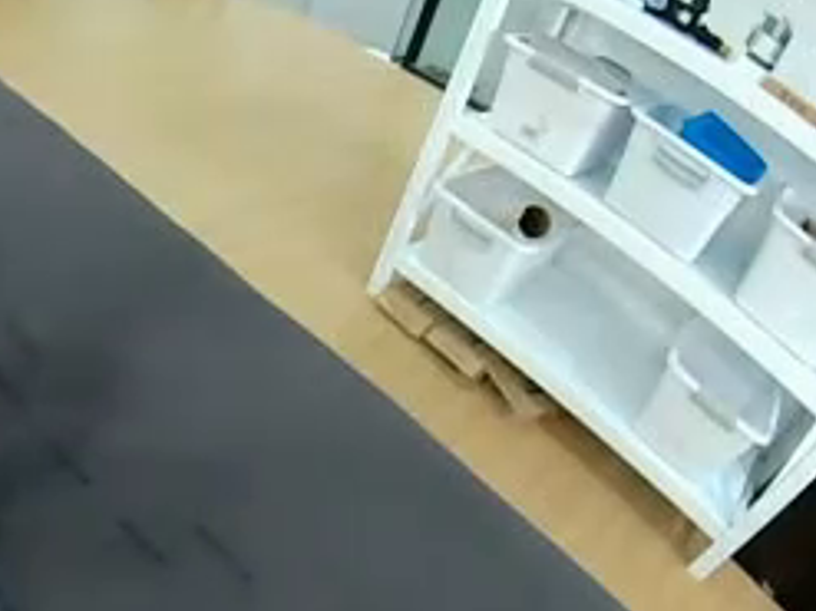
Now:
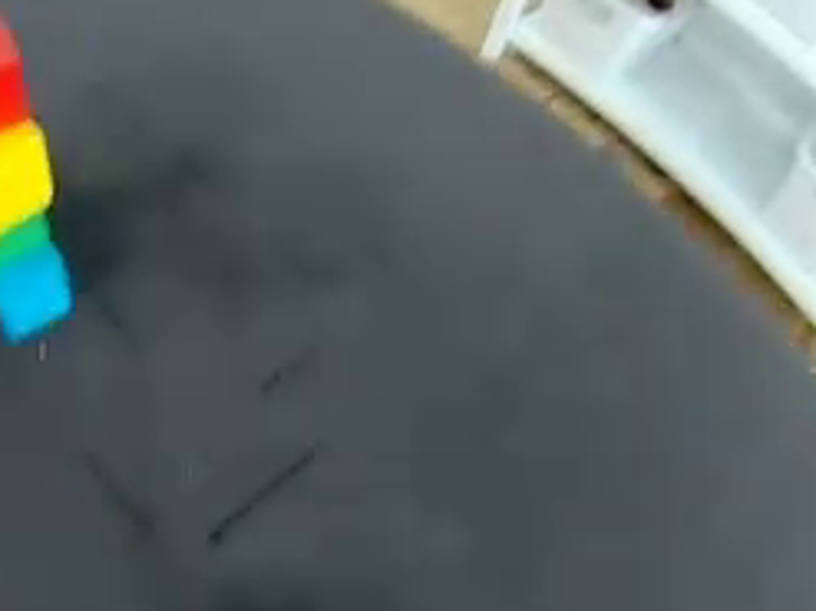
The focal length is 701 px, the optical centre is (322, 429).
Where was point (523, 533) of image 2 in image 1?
out of view
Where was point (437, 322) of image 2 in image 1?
[255, 597]
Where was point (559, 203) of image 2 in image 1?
[375, 481]
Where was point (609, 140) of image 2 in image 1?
[487, 364]
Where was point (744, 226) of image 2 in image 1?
[619, 435]
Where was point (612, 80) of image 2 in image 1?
[491, 305]
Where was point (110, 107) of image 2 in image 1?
out of view
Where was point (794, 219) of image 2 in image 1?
[667, 424]
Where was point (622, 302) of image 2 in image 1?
[425, 568]
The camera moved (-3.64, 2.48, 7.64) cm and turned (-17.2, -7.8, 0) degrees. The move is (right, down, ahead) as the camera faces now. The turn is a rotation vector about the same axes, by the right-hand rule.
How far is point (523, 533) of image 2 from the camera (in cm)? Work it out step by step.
In image 1: out of view, so can't triangulate
Depth by eye ≈ 27.3 cm
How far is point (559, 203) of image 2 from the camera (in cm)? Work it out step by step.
In image 1: (375, 481)
Lens distortion: too large to triangulate
Depth by eye ≈ 35.7 cm
